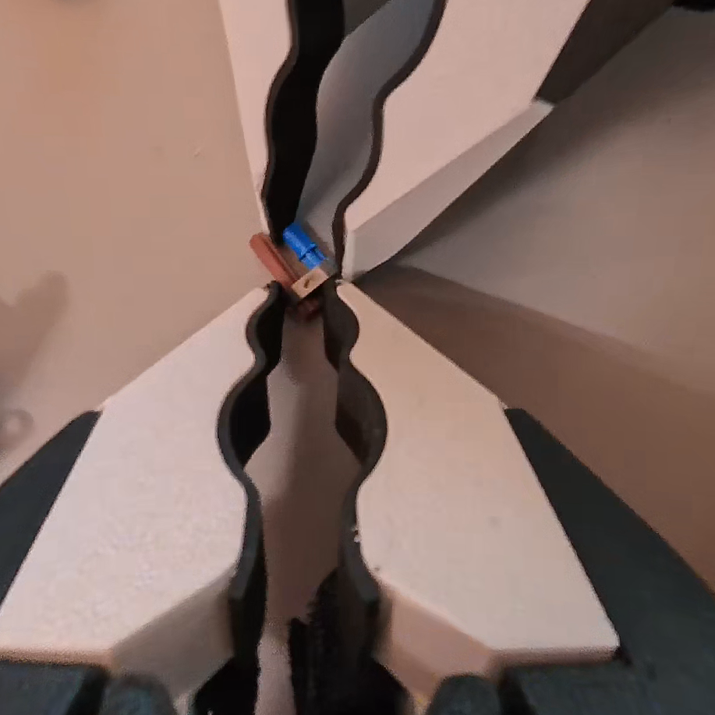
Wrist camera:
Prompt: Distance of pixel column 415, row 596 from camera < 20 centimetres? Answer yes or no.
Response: Yes.

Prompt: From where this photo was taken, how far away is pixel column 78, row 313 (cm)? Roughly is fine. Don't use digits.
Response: Fifteen centimetres.

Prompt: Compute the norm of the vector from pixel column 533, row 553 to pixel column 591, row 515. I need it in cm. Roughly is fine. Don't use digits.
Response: One centimetre.

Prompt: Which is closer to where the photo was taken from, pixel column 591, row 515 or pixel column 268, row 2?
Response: Pixel column 591, row 515.

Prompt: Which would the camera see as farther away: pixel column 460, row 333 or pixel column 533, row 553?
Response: Pixel column 460, row 333.

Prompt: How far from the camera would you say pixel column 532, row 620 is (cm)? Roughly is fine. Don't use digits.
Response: Seven centimetres.

